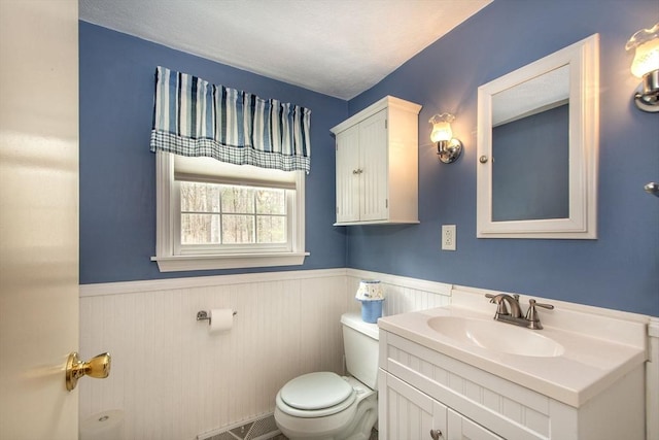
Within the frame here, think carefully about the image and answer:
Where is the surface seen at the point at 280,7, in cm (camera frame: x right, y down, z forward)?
(-24, -102, 140)

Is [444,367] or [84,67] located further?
[84,67]

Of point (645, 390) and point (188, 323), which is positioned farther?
point (188, 323)

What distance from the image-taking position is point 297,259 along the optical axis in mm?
2064

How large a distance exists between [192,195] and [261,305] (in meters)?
0.84

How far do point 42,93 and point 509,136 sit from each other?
5.05 feet

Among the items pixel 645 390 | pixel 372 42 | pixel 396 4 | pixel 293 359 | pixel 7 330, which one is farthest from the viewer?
pixel 293 359

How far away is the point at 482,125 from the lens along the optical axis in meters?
1.39

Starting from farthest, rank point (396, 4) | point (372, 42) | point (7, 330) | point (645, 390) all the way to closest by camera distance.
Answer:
point (372, 42), point (396, 4), point (645, 390), point (7, 330)

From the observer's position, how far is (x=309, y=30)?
1.55 m

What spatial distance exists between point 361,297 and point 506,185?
100cm

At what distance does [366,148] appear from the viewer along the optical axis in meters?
1.82

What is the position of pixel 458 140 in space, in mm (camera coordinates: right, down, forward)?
(673, -413, 1508)

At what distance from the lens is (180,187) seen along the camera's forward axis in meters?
1.75

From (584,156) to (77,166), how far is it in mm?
1567

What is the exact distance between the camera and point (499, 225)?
1.31m

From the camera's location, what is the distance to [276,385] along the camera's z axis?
76.8 inches

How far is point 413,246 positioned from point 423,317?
537mm

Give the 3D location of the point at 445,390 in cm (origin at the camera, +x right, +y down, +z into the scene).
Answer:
(39, 58, 99)

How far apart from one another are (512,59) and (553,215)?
72 centimetres

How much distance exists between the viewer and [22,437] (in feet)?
1.26

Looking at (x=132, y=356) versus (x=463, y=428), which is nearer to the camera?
(x=463, y=428)

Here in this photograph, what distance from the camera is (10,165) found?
14.7 inches
